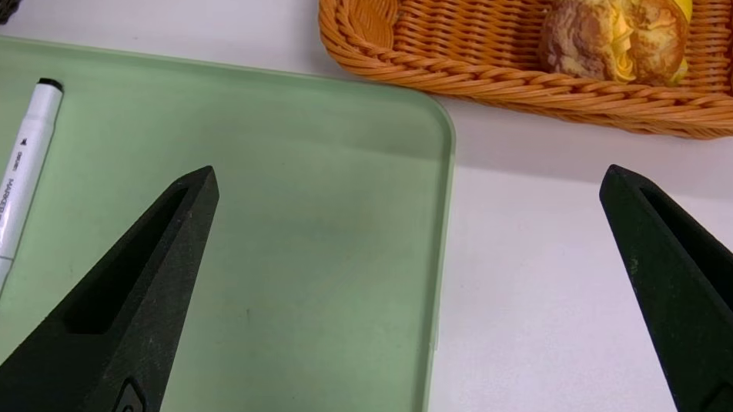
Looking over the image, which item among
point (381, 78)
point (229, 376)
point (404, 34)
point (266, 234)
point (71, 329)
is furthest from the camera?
point (404, 34)

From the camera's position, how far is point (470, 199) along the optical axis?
320 millimetres

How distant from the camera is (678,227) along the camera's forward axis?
0.312ft

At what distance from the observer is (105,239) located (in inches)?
12.09

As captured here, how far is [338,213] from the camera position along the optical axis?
0.314 m

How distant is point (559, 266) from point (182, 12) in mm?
309

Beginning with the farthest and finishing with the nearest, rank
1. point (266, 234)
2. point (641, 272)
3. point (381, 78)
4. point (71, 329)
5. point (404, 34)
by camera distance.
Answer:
point (404, 34)
point (266, 234)
point (381, 78)
point (641, 272)
point (71, 329)

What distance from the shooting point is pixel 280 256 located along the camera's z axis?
1.004 ft

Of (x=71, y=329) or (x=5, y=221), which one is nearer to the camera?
(x=71, y=329)

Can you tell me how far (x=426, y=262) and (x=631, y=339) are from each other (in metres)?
0.130

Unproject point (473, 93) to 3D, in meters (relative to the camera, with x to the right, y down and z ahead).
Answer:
(0.053, -0.056, 0.247)

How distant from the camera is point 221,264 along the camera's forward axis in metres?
0.304

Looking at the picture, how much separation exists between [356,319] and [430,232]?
0.070 m

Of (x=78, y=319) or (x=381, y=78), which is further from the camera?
(x=381, y=78)

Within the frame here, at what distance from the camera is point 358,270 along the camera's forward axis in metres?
0.304

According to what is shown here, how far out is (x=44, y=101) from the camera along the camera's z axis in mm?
315

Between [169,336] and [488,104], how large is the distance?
0.284m

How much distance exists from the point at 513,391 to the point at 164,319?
0.251m

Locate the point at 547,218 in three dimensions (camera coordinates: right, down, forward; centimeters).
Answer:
(11.5, 0.8, 31.7)

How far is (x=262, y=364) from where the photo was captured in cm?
28.9

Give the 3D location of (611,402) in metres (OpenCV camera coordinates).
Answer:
(0.141, 0.113, 0.287)

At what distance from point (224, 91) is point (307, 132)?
0.212ft

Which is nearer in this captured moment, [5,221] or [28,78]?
[5,221]
